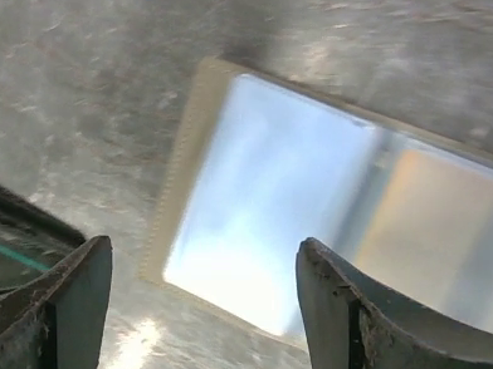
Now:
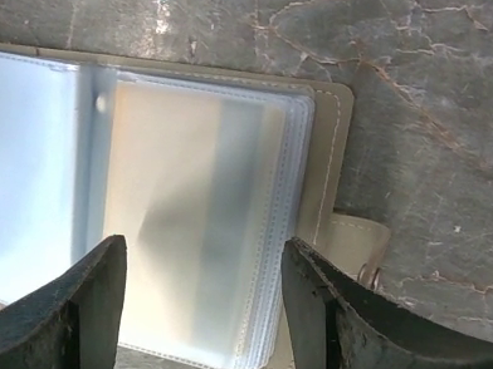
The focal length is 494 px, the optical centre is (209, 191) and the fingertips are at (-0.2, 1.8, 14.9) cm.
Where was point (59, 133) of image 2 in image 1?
[341, 176]
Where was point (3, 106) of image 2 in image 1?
[298, 142]
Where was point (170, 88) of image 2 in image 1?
[455, 164]
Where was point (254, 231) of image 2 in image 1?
out of view
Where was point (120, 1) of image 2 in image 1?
[422, 79]
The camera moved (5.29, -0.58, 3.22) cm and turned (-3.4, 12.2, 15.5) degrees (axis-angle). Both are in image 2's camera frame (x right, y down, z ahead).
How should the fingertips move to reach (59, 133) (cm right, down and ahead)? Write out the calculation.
Match in image 1: (341, 176)
Lens distortion: small
Corrected for the turn = (341, 176) rotated by (3.4, -12.2, -15.5) degrees = (222, 128)
Disparity in x = 222 - 59 = 163 px
Pixels from centre = 222 - 209 = 13 px
Depth = (focal length * move right - pixels from centre * move ahead) / disparity = (494 * 5.29 - 13 * 3.22) / 163 = (2613.26 - 41.86) / 163 = 2571.4 / 163 = 15.8 cm
Right of the camera = (x - centre x) * depth / focal length = (59 - 209) * 15.8 / 494 = -4.8 cm
Down from the camera = (y - centre y) * depth / focal length = (133 - 191) * 15.8 / 494 = -1.9 cm
From the fingertips = (right, down, depth) - fingertips = (-4.8, -1.9, 15.8) - (-0.2, 1.8, 14.9) = (-4.6, -3.7, 0.9) cm
Between the fingers? no
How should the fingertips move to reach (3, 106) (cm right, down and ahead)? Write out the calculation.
Match in image 1: (298, 142)
Lens distortion: small
Corrected for the turn = (298, 142) rotated by (3.4, -12.2, -15.5) degrees = (173, 105)
Disparity in x = 173 - 3 = 170 px
Pixels from centre = 173 - 209 = -36 px
Depth = (focal length * move right - pixels from centre * move ahead) / disparity = (494 * 5.29 - (-36) * 3.22) / 170 = (2613.26 - (-115.92)) / 170 = 2729.18 / 170 = 16.1 cm
Right of the camera = (x - centre x) * depth / focal length = (3 - 209) * 16.1 / 494 = -6.7 cm
Down from the camera = (y - centre y) * depth / focal length = (106 - 191) * 16.1 / 494 = -2.8 cm
From the fingertips = (right, down, depth) - fingertips = (-6.7, -2.8, 16.1) - (-0.2, 1.8, 14.9) = (-6.5, -4.6, 1.2) cm
Between the fingers? no
